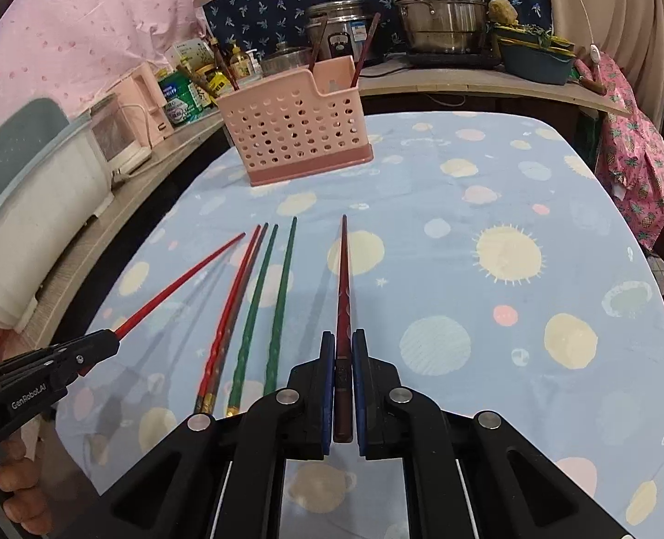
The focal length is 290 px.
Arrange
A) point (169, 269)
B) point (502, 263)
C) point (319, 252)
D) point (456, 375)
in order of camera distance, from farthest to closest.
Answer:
point (169, 269), point (319, 252), point (502, 263), point (456, 375)

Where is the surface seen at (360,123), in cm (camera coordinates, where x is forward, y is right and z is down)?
(33.8, 3.6, -19.1)

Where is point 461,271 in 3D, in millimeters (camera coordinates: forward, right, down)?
(217, 105, 1)

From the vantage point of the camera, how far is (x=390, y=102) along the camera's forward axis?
585 mm

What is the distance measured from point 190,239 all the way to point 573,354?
0.437m

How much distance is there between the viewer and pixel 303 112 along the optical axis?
1.074 ft

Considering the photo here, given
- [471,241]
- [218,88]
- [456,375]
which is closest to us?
[456,375]

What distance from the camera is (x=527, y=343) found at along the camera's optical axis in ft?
0.526

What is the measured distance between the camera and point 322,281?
250 mm

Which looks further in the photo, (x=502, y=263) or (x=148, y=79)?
(x=148, y=79)

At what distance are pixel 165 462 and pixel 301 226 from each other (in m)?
0.276

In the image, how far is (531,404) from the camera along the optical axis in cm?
13.3

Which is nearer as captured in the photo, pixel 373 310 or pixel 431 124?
pixel 373 310

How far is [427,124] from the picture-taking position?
425mm

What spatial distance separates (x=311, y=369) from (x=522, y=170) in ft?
1.139

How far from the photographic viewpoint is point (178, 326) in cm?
26.0

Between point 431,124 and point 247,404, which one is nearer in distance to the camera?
point 247,404

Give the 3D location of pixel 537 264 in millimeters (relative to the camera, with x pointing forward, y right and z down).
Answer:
(197, 173, -4)

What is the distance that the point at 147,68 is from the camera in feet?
1.621

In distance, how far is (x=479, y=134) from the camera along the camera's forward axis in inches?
14.40

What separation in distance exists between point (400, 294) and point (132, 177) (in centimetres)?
59.3

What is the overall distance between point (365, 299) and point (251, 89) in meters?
0.290

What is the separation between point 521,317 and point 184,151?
0.606 m
